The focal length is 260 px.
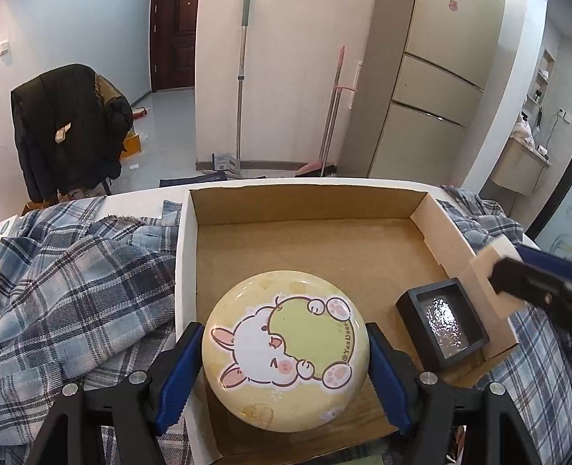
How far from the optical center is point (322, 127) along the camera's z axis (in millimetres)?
1515

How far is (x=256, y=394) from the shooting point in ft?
0.255

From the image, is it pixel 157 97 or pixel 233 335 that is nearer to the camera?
pixel 233 335

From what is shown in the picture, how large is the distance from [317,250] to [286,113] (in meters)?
1.421

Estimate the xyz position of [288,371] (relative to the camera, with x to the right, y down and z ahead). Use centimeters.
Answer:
(0.1, 5.0, 8.4)

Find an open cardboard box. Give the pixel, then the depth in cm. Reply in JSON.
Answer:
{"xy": [308, 209], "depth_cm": 22.8}

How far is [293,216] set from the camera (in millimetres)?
228

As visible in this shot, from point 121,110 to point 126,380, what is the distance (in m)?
1.266

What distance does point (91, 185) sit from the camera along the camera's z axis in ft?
3.426

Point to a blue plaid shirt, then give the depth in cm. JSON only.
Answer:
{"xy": [66, 293], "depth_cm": 13.2}

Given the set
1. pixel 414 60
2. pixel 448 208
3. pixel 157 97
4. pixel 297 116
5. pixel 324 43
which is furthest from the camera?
pixel 157 97

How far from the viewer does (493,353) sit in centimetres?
15.0

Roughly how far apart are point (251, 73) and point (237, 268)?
139.5cm

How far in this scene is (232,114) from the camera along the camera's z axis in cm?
139.0

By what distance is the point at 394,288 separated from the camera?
7.86 inches

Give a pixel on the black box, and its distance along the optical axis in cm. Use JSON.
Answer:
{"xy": [443, 324], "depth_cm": 17.0}

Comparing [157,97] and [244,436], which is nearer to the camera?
[244,436]

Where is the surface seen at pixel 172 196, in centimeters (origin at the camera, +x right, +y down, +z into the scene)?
(-12.0, -4.0, 25.4)

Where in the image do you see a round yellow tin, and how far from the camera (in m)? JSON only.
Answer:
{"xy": [285, 350], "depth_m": 0.089}

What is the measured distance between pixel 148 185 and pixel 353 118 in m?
1.334

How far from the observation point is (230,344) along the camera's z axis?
8.8 cm
